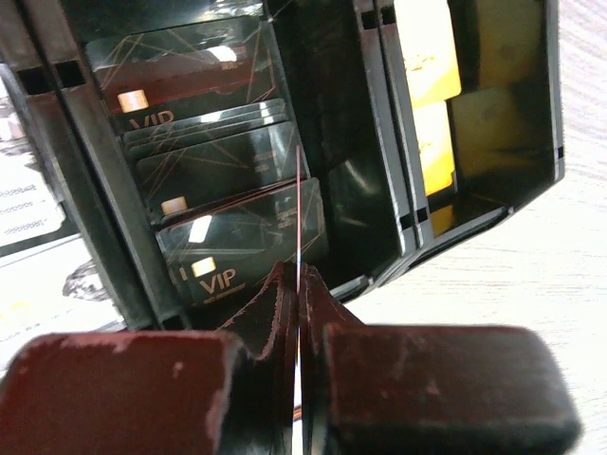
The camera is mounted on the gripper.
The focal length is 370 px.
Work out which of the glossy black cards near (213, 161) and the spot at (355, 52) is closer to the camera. spot at (355, 52)
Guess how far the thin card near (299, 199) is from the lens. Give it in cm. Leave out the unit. 21.9
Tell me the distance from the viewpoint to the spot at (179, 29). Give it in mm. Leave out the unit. 180
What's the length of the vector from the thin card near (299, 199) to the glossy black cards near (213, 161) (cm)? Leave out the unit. 5.3
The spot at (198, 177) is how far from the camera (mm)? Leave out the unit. 193
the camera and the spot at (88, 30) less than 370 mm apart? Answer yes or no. yes
